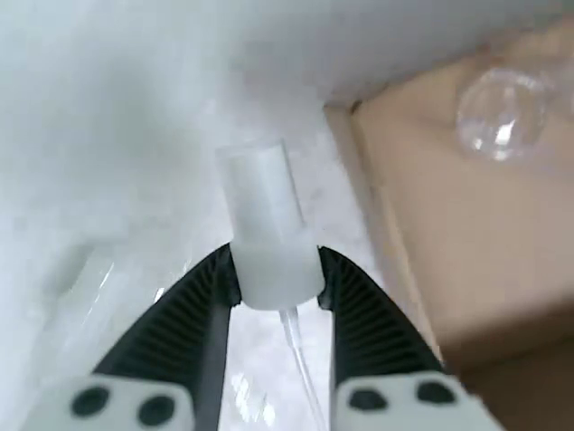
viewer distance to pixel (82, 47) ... 0.172 m
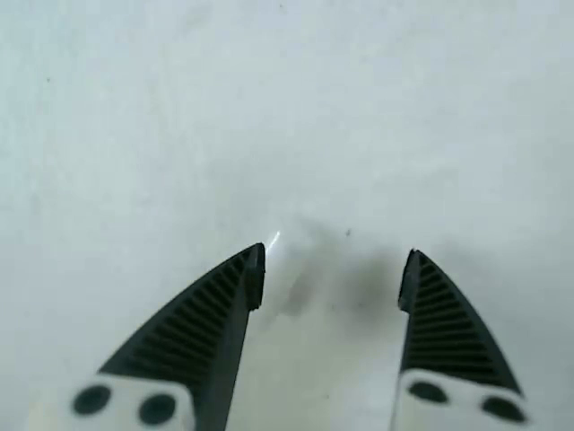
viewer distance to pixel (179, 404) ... 0.073 m
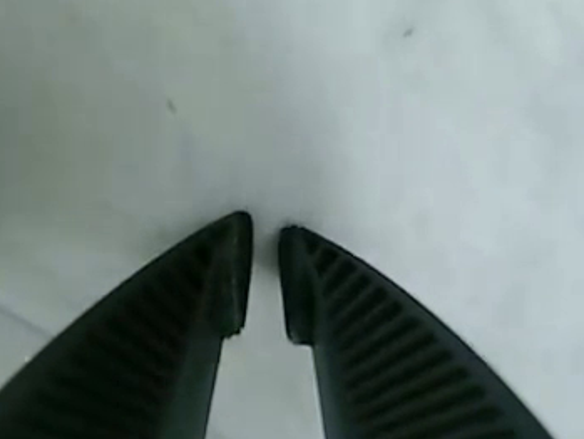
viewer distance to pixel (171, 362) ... 0.103 m
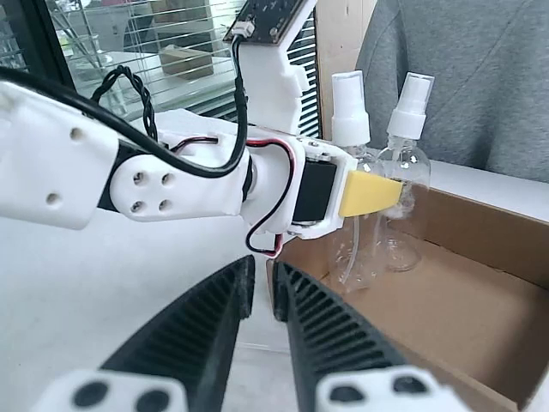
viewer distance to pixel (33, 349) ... 0.290 m
